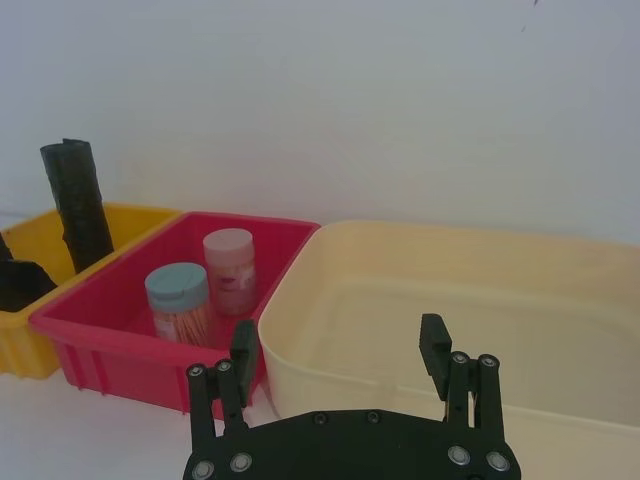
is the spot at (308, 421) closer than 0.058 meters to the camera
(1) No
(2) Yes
(1)
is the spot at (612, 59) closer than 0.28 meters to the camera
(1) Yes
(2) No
(2)
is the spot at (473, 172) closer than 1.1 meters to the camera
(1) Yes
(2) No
(1)
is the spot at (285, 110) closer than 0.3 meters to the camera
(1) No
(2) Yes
(1)
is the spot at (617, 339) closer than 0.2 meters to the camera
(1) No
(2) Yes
(1)
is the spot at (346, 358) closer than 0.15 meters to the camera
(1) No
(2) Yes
(1)
